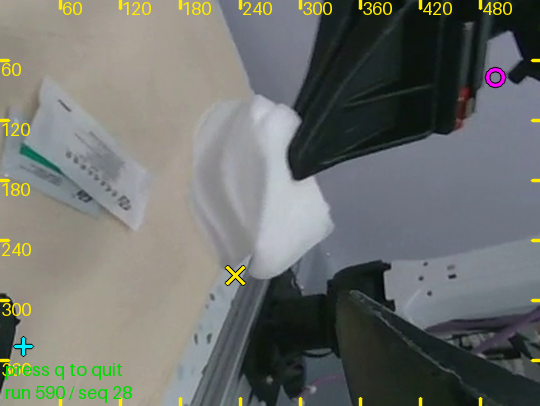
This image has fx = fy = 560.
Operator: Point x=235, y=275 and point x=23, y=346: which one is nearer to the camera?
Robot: Point x=23, y=346.
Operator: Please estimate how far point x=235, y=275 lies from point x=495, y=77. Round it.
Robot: 44 cm.
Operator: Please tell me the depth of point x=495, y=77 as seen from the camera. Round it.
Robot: 76 cm.
